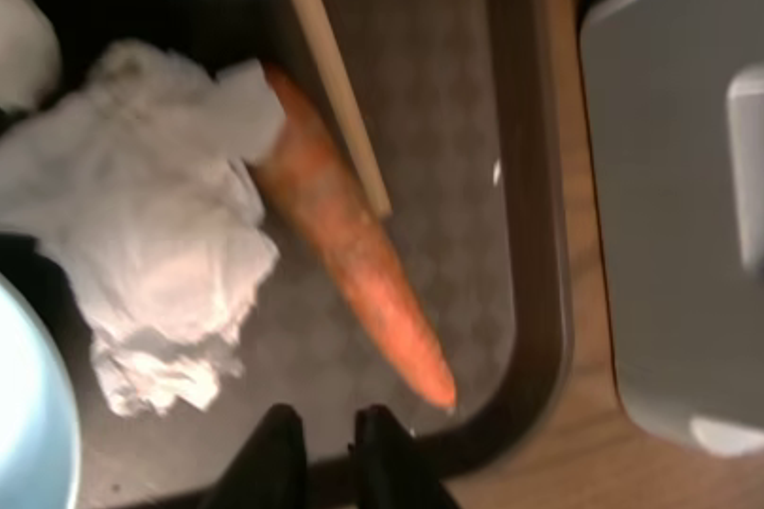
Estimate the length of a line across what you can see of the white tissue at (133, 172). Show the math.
True size ≈ 7.3 cm
Opposite edges: (72, 95), (245, 313)
Size in pixels = √((245 − 72)² + (313 − 95)²) = 278 px
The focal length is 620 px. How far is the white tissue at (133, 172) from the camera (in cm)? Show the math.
Distance = focal length × true size ÷ size in pixels = 620 × 7.3 ÷ 278 = 16.3 cm
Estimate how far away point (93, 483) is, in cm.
18.6
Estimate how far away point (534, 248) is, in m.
0.222
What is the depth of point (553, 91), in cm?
21.4
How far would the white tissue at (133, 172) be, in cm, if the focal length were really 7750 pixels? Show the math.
Distance = focal length × true size ÷ size in pixels = 7750 × 7.3 ÷ 278 = 203.5 cm
